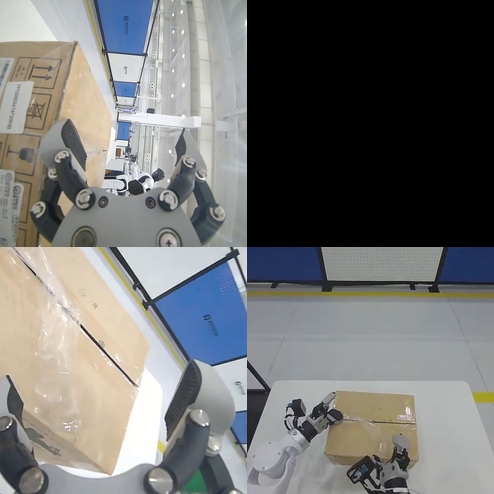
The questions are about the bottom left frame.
The camera sees the point at (217, 297) at a depth of 2.2 metres.
The camera is separated from the point at (241, 277) by 2.0 metres.
Ranking the point at (6, 266) and the point at (196, 440) by depth, the farther comes out as the point at (6, 266).
